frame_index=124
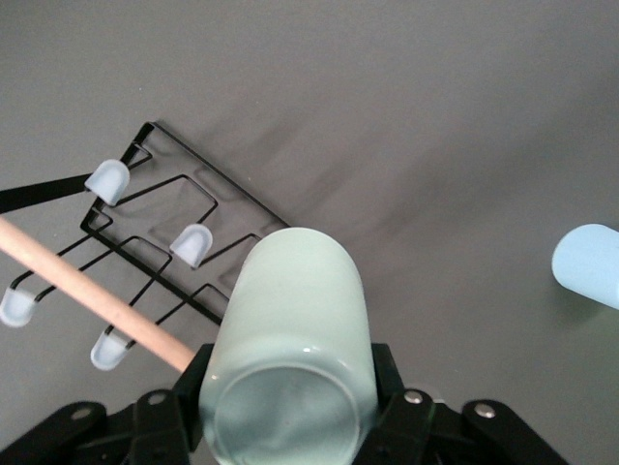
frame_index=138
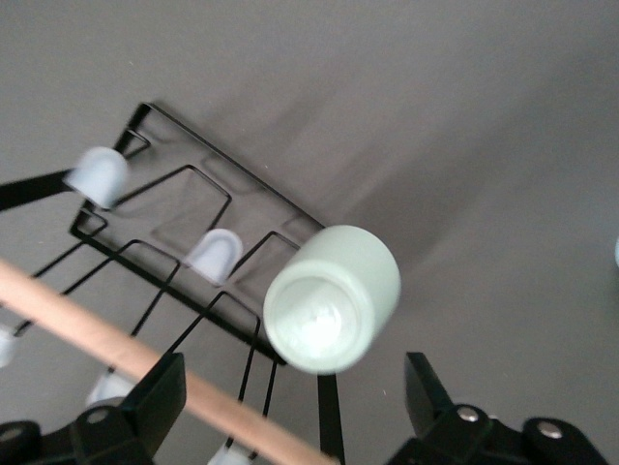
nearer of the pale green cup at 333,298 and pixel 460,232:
pale green cup at 333,298
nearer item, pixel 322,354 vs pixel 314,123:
pixel 322,354
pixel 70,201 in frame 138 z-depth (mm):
313
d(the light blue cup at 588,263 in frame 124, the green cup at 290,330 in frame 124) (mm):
358
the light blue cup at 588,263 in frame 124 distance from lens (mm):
354
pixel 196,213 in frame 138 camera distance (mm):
319
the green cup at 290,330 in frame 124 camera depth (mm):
119
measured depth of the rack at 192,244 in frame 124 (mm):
228
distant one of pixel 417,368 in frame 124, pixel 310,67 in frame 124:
pixel 417,368 in frame 124
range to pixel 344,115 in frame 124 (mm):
356
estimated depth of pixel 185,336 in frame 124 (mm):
409
